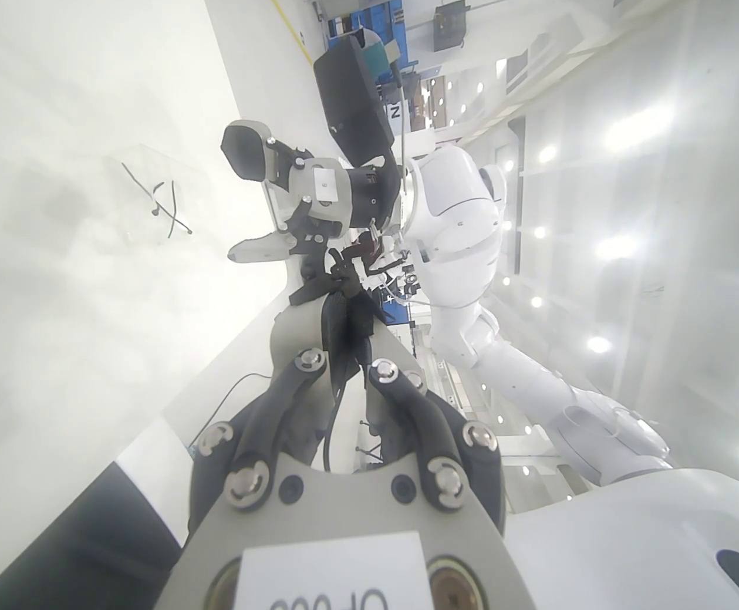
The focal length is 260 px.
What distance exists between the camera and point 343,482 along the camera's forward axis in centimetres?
6.2

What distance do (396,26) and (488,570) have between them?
6150 millimetres

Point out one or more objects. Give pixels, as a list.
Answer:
- clear tray [131, 162]

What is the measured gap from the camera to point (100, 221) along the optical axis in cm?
23.5

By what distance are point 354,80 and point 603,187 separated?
5.473 meters

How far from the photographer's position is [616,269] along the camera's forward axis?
13.397ft

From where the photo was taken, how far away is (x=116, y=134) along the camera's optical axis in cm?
25.7

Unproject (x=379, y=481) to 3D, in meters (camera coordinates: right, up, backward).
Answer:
(0.002, -0.042, -0.063)

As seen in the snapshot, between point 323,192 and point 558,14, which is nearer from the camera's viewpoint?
point 323,192

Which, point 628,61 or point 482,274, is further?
point 628,61

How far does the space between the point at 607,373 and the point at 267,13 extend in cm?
635.1

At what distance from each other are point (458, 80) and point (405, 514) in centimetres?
743.2

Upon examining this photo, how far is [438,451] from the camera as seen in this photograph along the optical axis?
2.64 inches

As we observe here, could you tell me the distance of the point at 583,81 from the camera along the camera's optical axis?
4.157m

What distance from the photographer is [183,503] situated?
622mm

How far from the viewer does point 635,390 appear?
4.076 metres

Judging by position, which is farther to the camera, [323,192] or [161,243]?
[161,243]

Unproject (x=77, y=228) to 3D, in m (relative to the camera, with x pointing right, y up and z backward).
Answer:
(-0.259, 0.068, -0.215)
